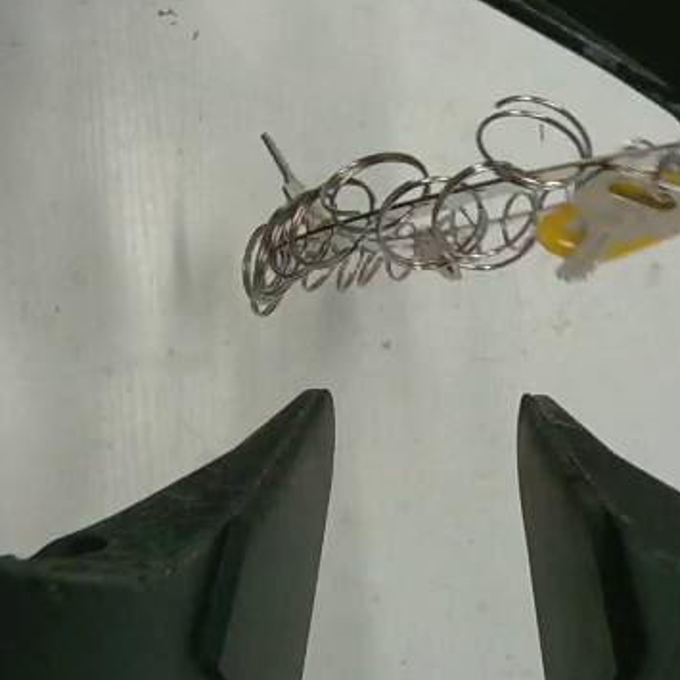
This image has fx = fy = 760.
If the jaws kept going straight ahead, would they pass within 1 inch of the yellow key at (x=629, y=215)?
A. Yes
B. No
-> B.
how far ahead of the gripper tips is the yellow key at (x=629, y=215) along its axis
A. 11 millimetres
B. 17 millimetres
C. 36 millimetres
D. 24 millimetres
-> C.
